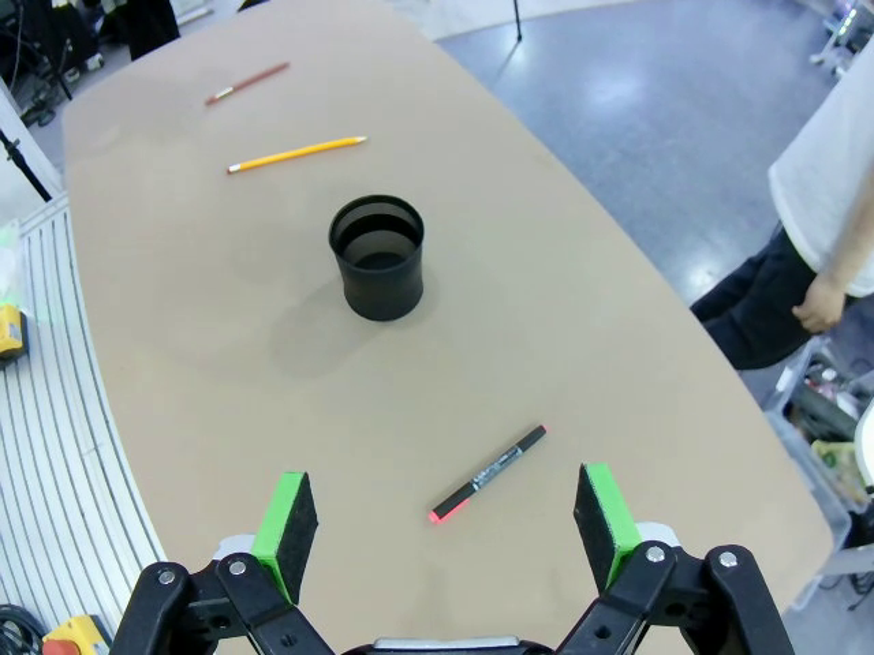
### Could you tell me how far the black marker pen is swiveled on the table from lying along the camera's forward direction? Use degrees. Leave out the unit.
47

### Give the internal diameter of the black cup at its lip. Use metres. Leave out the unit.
0.07

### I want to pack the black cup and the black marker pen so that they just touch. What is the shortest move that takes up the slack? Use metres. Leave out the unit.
0.16

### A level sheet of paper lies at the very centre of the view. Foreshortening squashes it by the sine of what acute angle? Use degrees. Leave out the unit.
66

